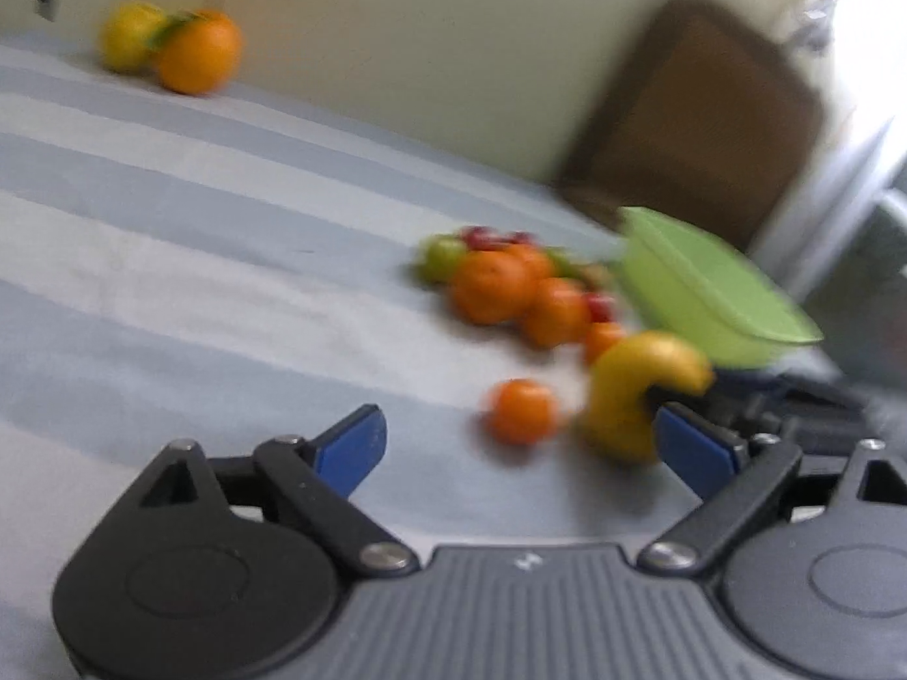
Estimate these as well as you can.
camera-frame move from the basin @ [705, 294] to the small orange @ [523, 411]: 125mm to the left, 51mm down and 117mm back
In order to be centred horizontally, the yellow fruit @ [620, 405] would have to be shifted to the left.
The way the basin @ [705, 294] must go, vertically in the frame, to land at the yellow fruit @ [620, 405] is down.
